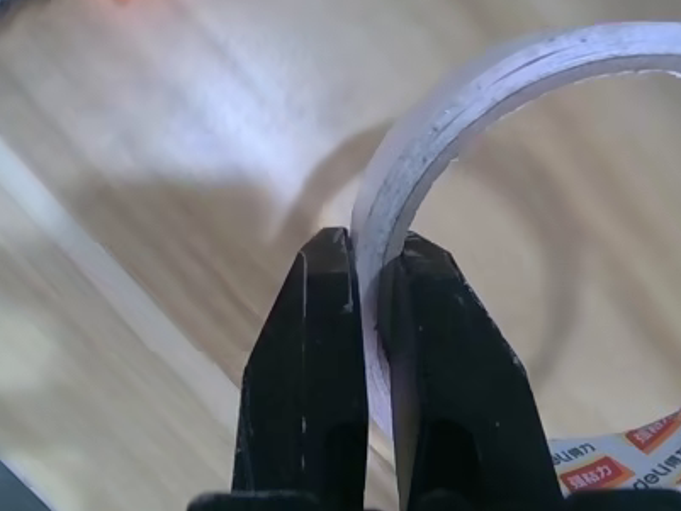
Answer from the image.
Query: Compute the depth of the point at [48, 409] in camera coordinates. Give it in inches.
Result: 6.5 in
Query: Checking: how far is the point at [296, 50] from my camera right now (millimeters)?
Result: 175 mm
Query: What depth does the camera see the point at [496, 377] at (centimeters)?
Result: 8.9 cm
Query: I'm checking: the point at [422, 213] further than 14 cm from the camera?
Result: yes
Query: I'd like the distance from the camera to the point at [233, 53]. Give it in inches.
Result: 6.7 in
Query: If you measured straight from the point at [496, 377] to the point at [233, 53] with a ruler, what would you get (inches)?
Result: 4.6 in
